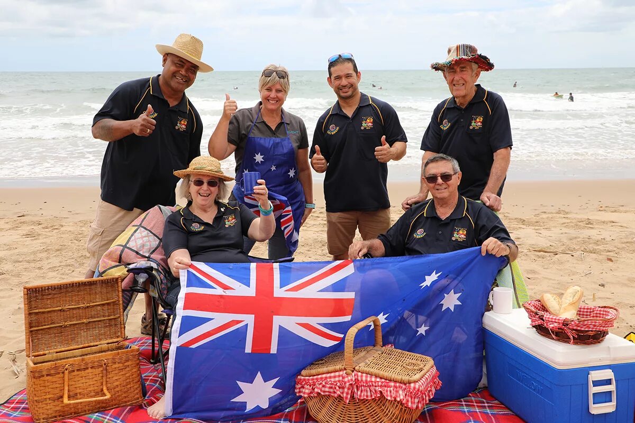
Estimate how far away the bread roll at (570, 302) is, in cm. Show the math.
Opposite edges: (576, 285), (565, 317)
Real size: about 18.6 cm
Size in the image = sqrt((576 - 565)^2 + (317 - 285)^2) = 34 px
Focal length: about 570 px
Depth = focal length * real size / size in the image = 570 * 18.6 / 34 = 311.8 cm
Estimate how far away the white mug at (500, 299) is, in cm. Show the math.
Opposite edges: (501, 287), (501, 314)
Real size: about 16.5 cm
Size in the image = 314 - 287 = 27 px
Depth = focal length * real size / size in the image = 570 * 16.5 / 27 = 348.3 cm
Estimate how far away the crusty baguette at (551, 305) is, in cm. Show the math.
Opposite edges: (552, 294), (552, 314)
Real size: about 11.6 cm
Size in the image = 314 - 294 = 20 px
Depth = focal length * real size / size in the image = 570 * 11.6 / 20 = 330.6 cm
